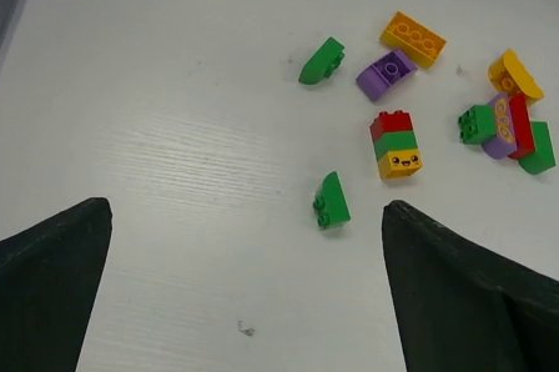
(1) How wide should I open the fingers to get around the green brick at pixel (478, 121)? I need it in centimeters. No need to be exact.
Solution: 3 cm
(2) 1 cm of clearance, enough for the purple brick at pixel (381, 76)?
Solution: no
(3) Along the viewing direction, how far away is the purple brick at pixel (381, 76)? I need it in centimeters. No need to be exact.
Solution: 50 cm
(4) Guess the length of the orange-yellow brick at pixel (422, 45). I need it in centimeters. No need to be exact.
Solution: 6 cm
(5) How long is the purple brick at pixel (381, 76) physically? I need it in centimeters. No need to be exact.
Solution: 6 cm
